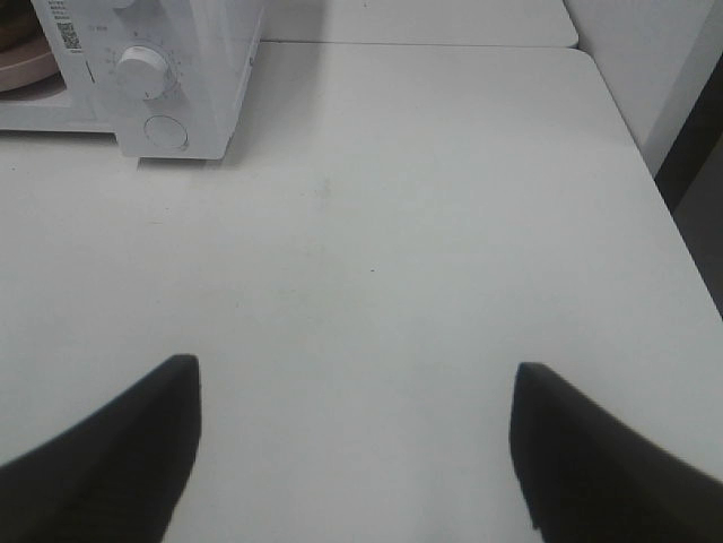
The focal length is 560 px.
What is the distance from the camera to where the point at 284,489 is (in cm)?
34.3

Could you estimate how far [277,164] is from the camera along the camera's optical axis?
0.53 m

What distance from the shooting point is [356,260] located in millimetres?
457

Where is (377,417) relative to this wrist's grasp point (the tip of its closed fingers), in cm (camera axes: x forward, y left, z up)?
(25.1, -1.0, -7.8)

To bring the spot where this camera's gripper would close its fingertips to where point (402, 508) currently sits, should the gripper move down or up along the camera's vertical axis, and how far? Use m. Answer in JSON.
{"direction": "down", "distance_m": 0.120}

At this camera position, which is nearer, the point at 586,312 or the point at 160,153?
the point at 586,312

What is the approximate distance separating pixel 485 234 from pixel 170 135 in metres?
0.28

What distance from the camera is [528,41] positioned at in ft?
2.22

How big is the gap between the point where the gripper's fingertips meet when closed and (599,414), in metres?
0.05

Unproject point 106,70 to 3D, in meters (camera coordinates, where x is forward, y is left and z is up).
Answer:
(0.446, 0.200, 0.141)

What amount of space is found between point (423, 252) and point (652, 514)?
0.39 meters

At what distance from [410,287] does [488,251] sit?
7.6cm

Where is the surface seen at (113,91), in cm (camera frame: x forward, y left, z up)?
(45.9, 20.0, 12.9)

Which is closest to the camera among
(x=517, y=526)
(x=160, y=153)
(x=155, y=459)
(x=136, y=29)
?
(x=155, y=459)

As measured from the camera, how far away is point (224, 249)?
18.25 inches

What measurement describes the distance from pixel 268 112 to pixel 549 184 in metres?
0.29

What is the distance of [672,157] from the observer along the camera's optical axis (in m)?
0.57

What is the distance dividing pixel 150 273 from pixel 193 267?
0.107 feet

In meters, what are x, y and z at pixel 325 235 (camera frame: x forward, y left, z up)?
(0.474, 0.030, 0.013)

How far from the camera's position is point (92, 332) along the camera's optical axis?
1.353 feet

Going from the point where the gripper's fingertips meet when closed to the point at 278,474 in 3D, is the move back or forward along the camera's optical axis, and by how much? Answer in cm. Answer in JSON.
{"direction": "forward", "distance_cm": 22.9}

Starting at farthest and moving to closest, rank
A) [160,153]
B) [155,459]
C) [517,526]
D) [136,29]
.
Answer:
[160,153]
[136,29]
[517,526]
[155,459]

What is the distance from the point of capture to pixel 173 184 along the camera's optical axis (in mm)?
512

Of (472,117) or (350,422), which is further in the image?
(472,117)

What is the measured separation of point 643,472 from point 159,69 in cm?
43.5

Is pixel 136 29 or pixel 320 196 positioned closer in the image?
pixel 136 29

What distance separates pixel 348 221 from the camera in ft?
1.59
